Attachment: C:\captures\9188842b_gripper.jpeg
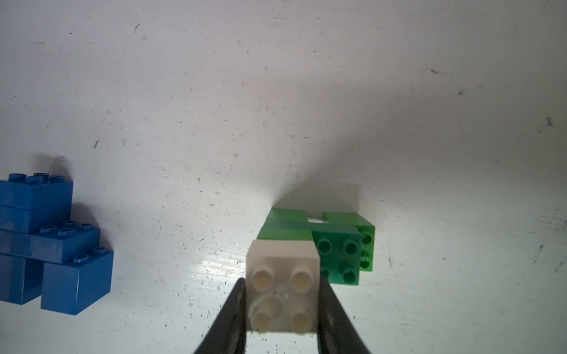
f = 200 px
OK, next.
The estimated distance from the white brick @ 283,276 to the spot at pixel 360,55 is 18 centimetres.
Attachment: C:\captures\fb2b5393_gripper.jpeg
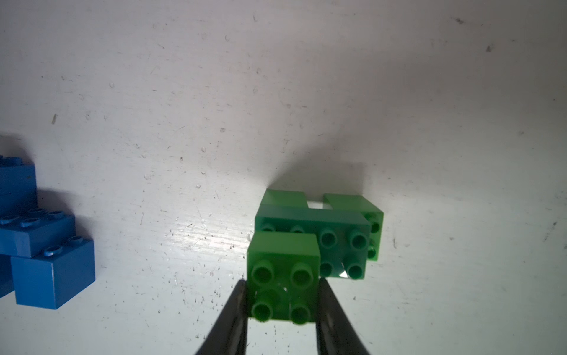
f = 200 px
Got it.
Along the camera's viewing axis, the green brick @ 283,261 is 8 centimetres out.
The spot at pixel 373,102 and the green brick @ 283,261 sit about 13 centimetres from each other.
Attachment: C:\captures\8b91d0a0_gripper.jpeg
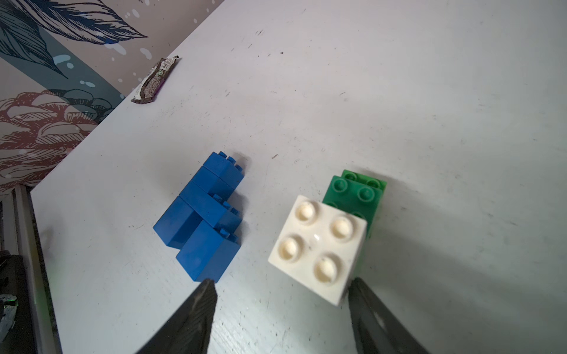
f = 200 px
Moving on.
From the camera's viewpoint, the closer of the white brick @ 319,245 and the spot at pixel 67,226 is the white brick @ 319,245.
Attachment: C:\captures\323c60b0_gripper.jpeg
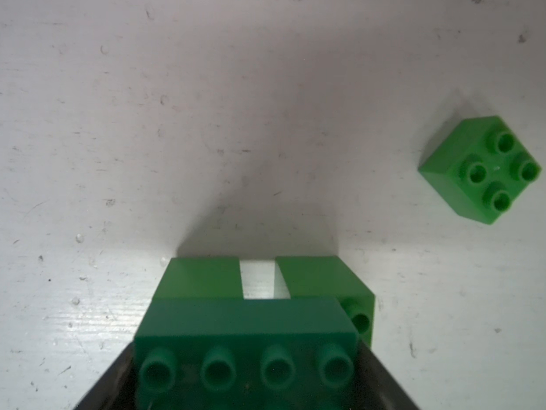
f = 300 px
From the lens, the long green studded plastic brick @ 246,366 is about 8 centimetres away.
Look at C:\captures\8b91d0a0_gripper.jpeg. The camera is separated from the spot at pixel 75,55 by 42 centimetres.
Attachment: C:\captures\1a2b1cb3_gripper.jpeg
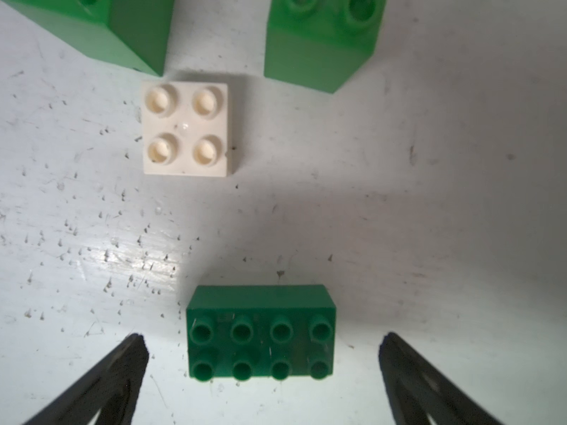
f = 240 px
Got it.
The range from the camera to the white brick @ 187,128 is 9 centimetres.
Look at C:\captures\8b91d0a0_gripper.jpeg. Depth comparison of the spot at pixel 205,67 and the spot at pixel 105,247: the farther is the spot at pixel 205,67.
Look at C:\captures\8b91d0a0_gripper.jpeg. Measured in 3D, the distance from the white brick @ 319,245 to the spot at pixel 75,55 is 62 centimetres.
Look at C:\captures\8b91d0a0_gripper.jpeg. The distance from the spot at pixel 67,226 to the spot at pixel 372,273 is 42 centimetres.
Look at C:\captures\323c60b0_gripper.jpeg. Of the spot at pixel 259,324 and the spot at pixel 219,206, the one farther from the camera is the spot at pixel 219,206.
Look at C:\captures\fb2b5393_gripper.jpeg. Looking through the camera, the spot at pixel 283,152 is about 16 centimetres away.
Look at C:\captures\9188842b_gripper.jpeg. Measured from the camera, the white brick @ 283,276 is 8 centimetres away.
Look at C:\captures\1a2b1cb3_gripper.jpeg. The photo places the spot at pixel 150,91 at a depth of 8 centimetres.
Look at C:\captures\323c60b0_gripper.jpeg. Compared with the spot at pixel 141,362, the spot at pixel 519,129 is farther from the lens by 7 centimetres.
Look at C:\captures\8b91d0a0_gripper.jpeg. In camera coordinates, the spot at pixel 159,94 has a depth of 41 centimetres.
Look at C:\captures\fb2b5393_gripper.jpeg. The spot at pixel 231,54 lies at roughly 15 centimetres from the camera.
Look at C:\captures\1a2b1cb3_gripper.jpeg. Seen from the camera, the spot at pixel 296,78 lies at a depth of 10 centimetres.
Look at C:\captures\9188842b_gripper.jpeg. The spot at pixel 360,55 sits 18 centimetres from the camera.
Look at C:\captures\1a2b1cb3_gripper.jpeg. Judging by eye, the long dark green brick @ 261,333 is 10 centimetres from the camera.
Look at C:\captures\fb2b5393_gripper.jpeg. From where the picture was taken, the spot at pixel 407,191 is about 16 centimetres away.
